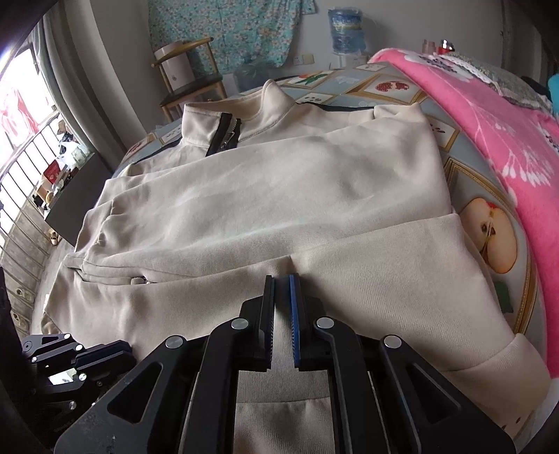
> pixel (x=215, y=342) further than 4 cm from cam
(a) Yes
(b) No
(a)
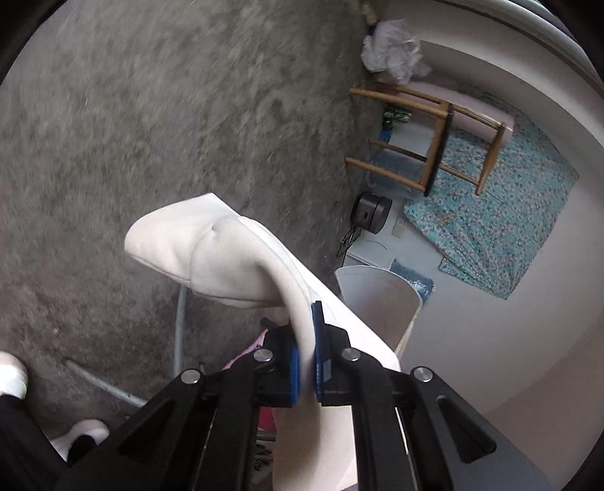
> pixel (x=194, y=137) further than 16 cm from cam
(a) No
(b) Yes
(b)
